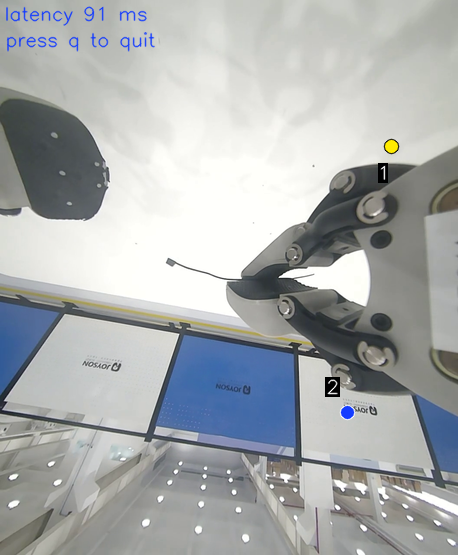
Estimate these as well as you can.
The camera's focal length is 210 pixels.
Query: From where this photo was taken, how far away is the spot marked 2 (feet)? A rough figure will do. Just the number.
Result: 7
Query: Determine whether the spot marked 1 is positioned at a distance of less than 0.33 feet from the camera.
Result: No
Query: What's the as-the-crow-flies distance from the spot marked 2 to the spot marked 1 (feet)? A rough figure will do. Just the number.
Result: 9
